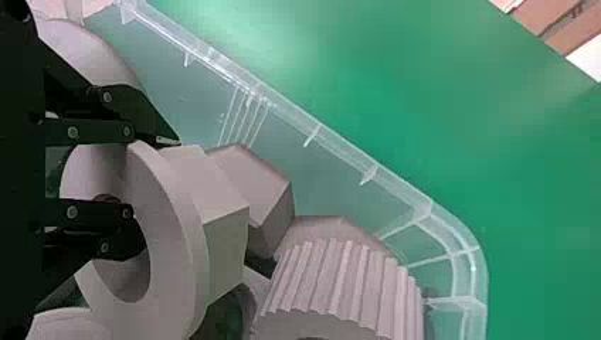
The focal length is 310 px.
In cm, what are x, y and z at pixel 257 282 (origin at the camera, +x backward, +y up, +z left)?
(-21.9, -7.9, 3.2)

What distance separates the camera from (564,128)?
2.116ft

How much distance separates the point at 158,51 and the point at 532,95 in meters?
0.755

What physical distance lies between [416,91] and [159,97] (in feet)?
1.379

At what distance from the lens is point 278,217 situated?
0.237 m

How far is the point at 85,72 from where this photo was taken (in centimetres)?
20.8

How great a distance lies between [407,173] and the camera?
0.428m

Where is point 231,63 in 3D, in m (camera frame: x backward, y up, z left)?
(-0.201, 0.072, 0.046)

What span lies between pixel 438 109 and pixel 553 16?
1.485 m

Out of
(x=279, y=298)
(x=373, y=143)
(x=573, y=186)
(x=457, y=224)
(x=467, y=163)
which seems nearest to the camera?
(x=279, y=298)

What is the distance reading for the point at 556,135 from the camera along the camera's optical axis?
61.8cm

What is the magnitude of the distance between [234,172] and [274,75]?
0.247m

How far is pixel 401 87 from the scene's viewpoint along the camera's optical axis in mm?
512

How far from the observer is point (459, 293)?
0.660 feet

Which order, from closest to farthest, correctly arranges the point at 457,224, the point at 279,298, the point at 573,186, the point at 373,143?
the point at 279,298 < the point at 457,224 < the point at 373,143 < the point at 573,186

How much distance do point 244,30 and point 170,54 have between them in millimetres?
274

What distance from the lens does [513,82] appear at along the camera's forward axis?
65.5 cm

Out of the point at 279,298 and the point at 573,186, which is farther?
the point at 573,186

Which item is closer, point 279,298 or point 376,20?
point 279,298

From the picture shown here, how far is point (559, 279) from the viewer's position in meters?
0.436

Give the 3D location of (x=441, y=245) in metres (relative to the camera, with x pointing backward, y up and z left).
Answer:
(-0.222, -0.053, -0.102)

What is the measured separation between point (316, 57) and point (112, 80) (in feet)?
1.055

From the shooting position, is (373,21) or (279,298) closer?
(279,298)
